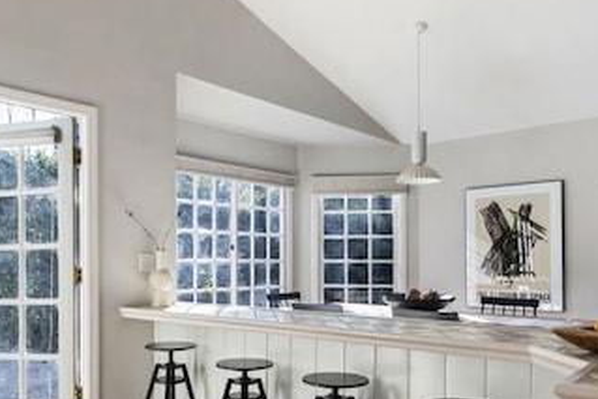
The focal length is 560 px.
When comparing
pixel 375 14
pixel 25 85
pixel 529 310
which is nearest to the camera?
pixel 25 85

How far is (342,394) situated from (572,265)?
2830 mm

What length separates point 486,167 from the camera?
5.16 m

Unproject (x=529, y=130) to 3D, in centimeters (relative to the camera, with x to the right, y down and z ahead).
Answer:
(196, -57, 494)

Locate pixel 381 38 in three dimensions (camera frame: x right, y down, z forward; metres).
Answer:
(0.59, -1.15, 4.22)

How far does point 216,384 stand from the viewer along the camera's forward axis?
3.17 meters

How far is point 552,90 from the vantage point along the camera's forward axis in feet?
14.4

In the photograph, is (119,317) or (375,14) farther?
(375,14)

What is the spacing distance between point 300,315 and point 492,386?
1.13 m

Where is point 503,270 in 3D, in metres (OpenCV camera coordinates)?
(1.78, 0.64, 4.93)

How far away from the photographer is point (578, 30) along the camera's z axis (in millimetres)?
3734

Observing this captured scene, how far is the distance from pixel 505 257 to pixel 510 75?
1559mm

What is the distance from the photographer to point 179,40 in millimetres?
3813

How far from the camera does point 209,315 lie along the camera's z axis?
3.01 m

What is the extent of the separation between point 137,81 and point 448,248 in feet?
10.6

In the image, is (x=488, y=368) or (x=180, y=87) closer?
(x=488, y=368)

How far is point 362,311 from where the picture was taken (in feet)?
11.4

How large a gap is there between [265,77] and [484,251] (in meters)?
2.48

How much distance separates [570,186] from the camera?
15.3ft

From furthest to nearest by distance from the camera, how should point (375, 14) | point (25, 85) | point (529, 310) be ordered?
point (529, 310)
point (375, 14)
point (25, 85)

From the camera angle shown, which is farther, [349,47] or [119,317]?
[349,47]

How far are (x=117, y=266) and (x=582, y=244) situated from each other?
358 centimetres

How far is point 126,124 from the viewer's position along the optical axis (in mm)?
3512
